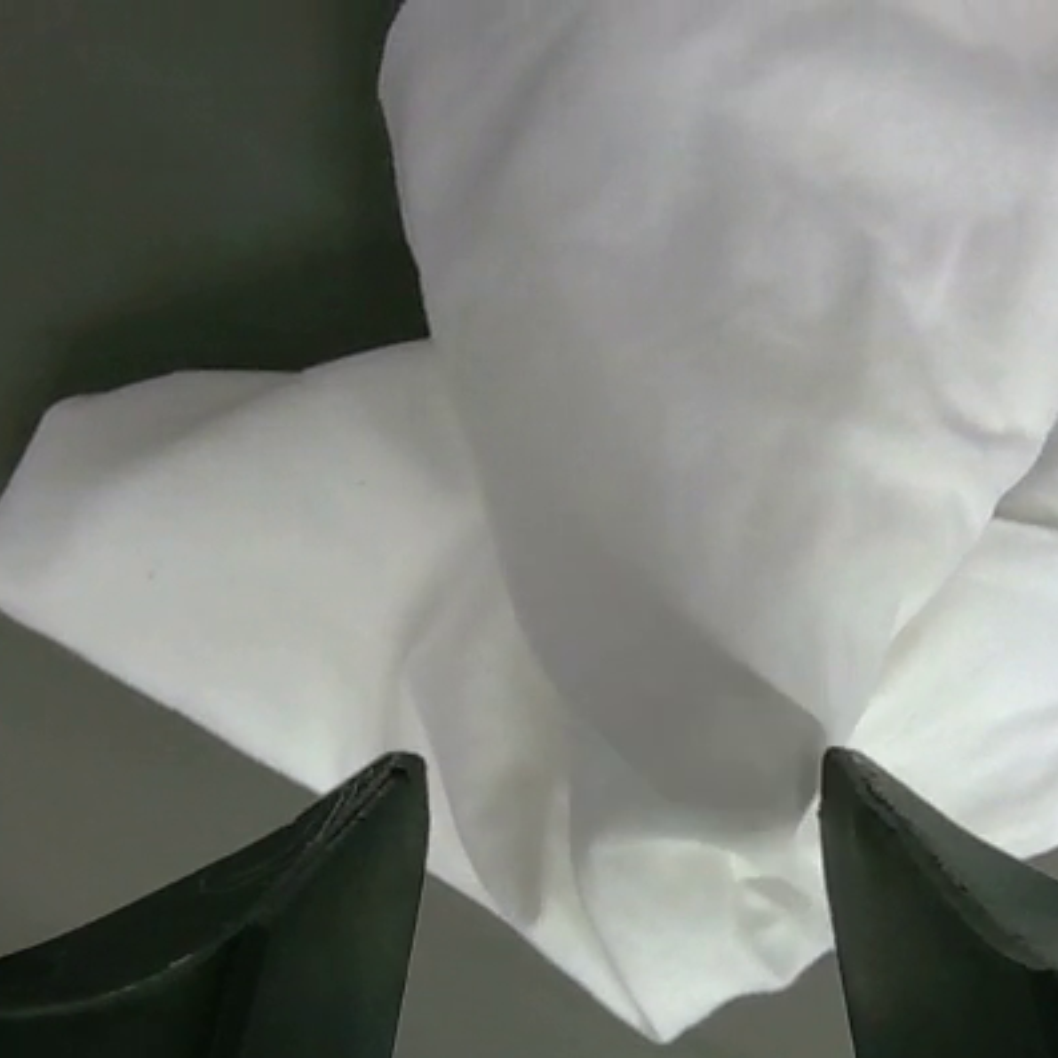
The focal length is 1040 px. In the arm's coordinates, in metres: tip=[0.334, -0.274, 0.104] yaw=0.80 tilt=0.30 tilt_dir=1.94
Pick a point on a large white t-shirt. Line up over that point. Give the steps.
Large white t-shirt: pixel (787, 403)
Going straight down, the gripper lands at: (619, 775)
Error right in the image ≈ 0.025 m
Error up in the image ≈ 0.047 m
Image right, in the arm's axes = (cos(yaw), sin(yaw)) = (cos(0.80), sin(0.80)) = (0.697, 0.717)
Image up, in the arm's axes = (-sin(yaw), cos(yaw)) = (-0.717, 0.697)
Move = error right · image right + error up · image up = 0.025 · (0.697, 0.717) + 0.047 · (-0.717, 0.697) = (-0.016, 0.051) m
New position = tip + move = (0.334, -0.274) + (-0.016, 0.051) = (0.318, -0.223) m
Distance to move = √((-0.016)² + 0.051²) = 0.053 m
Lined up already (within 0.02 m)? 0.053 ≥ 0.02, so no
